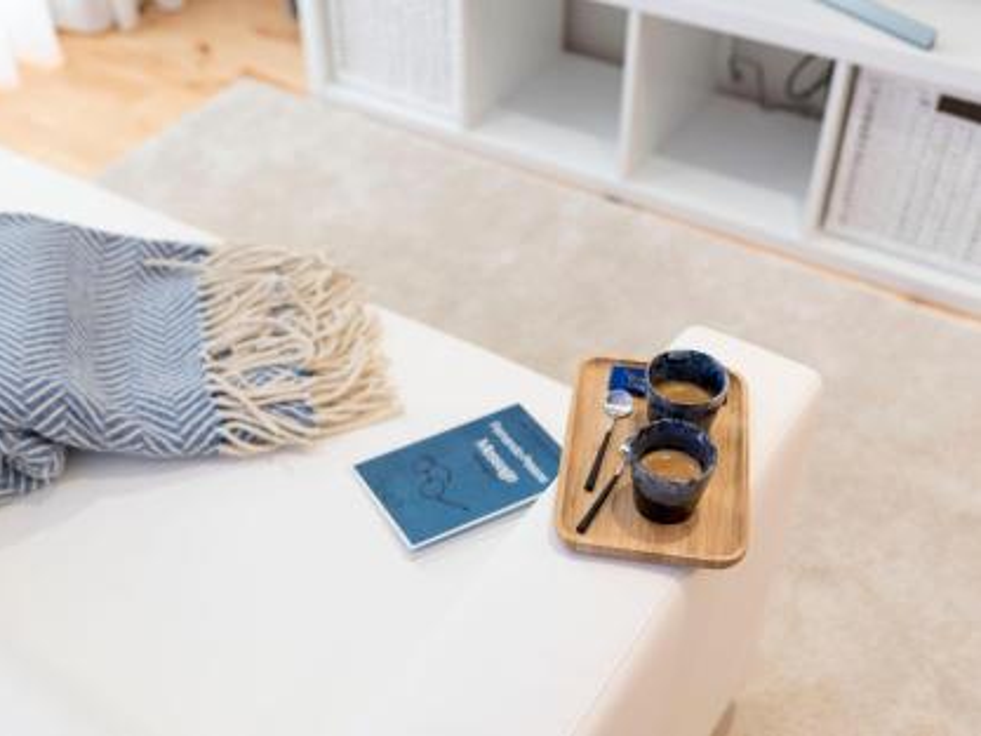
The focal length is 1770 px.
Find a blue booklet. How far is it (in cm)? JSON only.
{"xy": [462, 476], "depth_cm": 208.1}
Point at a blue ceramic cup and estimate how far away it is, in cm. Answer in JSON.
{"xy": [659, 478], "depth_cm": 172.9}
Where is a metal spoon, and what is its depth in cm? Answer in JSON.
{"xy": [615, 412], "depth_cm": 187.6}
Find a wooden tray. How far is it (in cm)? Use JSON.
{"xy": [619, 511], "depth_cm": 177.0}
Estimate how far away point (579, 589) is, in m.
1.718
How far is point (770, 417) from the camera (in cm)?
186.1
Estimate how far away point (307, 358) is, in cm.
224.2
